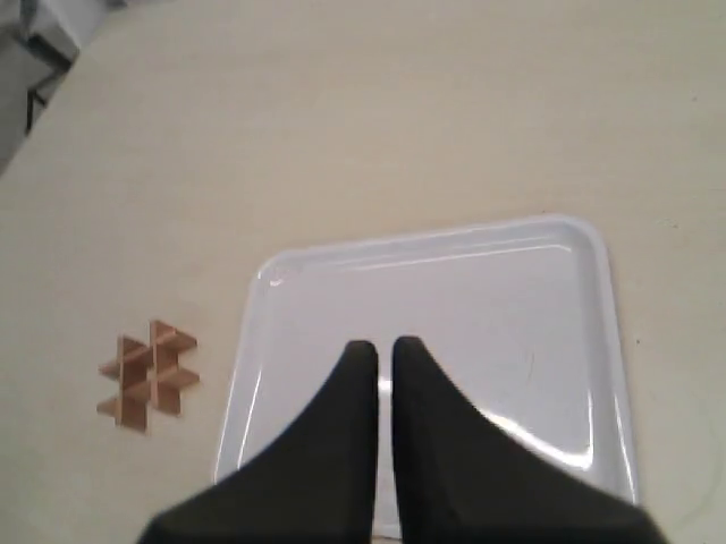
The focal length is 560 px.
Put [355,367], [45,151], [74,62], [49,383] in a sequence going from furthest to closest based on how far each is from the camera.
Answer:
[74,62], [45,151], [49,383], [355,367]

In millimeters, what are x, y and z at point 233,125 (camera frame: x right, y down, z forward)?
(-132, -127, 573)

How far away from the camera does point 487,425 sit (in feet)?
0.263

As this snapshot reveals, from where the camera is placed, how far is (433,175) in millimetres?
438

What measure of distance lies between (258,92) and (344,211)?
0.680ft

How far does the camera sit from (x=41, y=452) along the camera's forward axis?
1.504 feet

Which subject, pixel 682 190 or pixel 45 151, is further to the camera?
pixel 45 151

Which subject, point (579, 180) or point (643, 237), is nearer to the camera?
point (643, 237)

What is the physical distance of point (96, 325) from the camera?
1.659 feet

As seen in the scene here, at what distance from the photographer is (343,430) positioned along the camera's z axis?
8.0 cm

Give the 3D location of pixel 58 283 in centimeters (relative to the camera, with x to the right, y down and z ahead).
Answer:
(-30.0, 3.4, 55.8)

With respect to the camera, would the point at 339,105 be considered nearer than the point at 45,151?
Yes

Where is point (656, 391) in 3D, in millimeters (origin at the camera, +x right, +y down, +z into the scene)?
(159, 77, 305)

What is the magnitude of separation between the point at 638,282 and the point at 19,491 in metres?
0.483

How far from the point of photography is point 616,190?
37.1 cm

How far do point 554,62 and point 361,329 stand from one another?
260 millimetres

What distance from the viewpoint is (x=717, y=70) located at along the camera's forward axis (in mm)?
384

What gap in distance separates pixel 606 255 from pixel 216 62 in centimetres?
48.7

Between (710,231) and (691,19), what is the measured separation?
18.0 cm

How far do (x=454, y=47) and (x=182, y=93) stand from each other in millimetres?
319

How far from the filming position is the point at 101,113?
69.0cm

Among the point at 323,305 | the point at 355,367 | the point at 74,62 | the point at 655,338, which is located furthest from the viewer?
the point at 74,62

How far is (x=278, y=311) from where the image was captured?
43.0 centimetres
